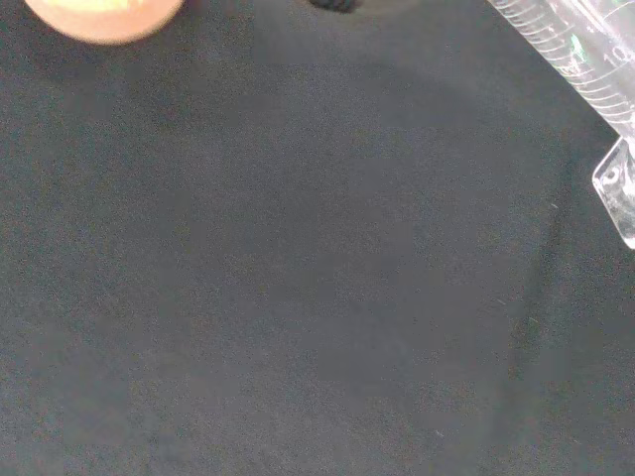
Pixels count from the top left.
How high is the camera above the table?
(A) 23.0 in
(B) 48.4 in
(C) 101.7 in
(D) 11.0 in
D
